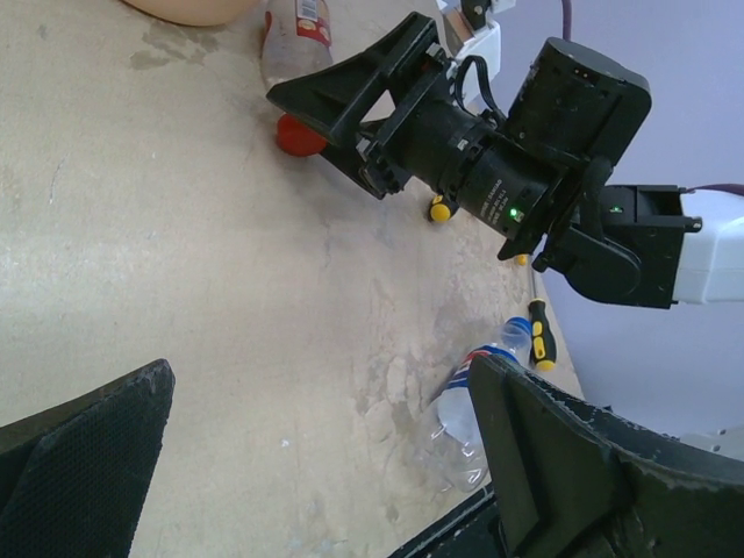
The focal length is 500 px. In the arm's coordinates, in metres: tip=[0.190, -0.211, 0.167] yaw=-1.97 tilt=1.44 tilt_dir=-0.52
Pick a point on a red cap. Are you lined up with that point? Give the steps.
Red cap: at (299, 142)
Going straight down, the gripper lands at: (118, 451)
Offset right in the image ≈ 0.073 m
Offset up in the image ≈ 0.249 m
Image right, in the arm's axes = (cos(yaw), sin(yaw)) = (cos(-1.97), sin(-1.97)) = (-0.389, -0.921)
Image up, in the arm's axes = (-sin(yaw), cos(yaw)) = (0.921, -0.389)
Move = offset right × image right + offset up × image up = 0.073 × (-0.389, -0.921) + 0.249 × (0.921, -0.389) = (0.201, -0.164) m
Target = tip + move = (0.190, -0.211) + (0.201, -0.164) = (0.391, -0.375) m
Distance to move = √(0.201² + (-0.164)²) = 0.259 m
Lined up (within 0.02 m)? 0.259 ≥ 0.02, so no
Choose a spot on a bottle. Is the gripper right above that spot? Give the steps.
Bottle: at (449, 453)
Going straight down, the gripper lands at: (118, 451)
Offset right in the image ≈ 0.215 m
Offset up in the image ≈ 0.026 m
Image right, in the arm's axes = (cos(yaw), sin(yaw)) = (cos(-1.97), sin(-1.97)) = (-0.389, -0.921)
Image up, in the arm's axes = (-sin(yaw), cos(yaw)) = (0.921, -0.389)
Move = offset right × image right + offset up × image up = 0.215 × (-0.389, -0.921) + 0.026 × (0.921, -0.389) = (-0.060, -0.208) m
Target = tip + move = (0.190, -0.211) + (-0.060, -0.208) = (0.130, -0.419) m
Distance to move = √((-0.060)² + (-0.208)²) = 0.216 m
Lined up (within 0.02 m)? 0.216 ≥ 0.02, so no
